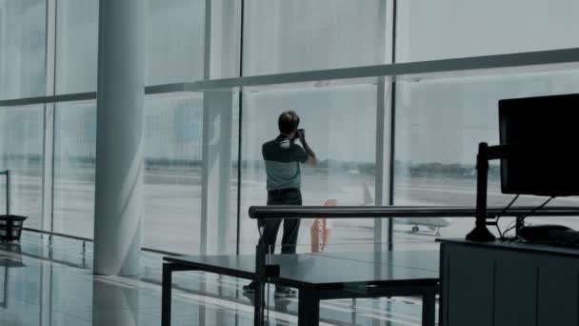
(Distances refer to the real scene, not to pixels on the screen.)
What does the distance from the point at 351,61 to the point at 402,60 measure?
58 cm

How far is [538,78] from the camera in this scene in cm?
757

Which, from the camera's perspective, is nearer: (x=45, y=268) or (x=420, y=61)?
(x=420, y=61)

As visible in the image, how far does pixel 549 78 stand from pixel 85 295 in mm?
4318

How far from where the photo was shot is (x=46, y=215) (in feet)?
48.6

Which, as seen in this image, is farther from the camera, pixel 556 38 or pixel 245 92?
pixel 245 92

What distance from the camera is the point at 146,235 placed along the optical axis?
12.1 metres

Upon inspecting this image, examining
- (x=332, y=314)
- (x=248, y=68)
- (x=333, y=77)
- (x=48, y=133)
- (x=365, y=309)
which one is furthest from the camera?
(x=48, y=133)

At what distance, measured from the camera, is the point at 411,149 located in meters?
8.45

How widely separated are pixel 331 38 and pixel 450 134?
1658 mm

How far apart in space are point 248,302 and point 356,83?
7.43ft

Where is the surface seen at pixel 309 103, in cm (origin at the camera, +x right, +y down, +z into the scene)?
(21, -60, 956)

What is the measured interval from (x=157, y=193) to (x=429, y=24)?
16.4 ft

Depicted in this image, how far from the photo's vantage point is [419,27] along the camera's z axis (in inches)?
325

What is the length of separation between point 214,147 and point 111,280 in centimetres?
208

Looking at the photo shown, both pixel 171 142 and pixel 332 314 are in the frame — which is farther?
pixel 171 142

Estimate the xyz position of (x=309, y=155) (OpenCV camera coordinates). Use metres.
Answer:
(0.16, -0.06, 7.77)

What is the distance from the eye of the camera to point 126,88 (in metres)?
9.46

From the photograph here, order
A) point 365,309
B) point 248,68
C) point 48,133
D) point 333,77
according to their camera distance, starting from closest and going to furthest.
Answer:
1. point 365,309
2. point 333,77
3. point 248,68
4. point 48,133

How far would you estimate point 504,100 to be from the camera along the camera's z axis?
3254mm

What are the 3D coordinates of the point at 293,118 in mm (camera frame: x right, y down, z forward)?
(35, -360, 7703)

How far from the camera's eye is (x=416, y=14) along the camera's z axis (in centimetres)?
828

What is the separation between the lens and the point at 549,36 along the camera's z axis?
23.7 ft
